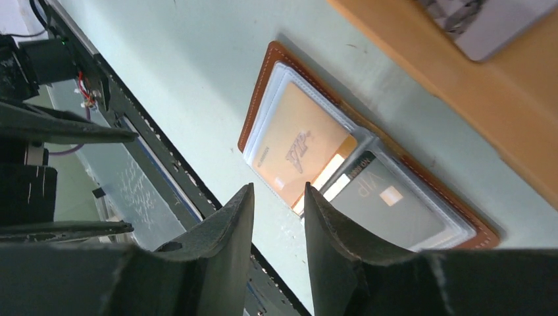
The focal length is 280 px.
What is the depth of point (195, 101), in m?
0.267
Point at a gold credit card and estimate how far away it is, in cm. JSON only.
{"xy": [306, 143], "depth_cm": 17.5}
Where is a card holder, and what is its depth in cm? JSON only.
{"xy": [279, 57], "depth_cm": 16.9}
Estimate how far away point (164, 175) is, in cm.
40.0
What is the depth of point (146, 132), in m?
0.386
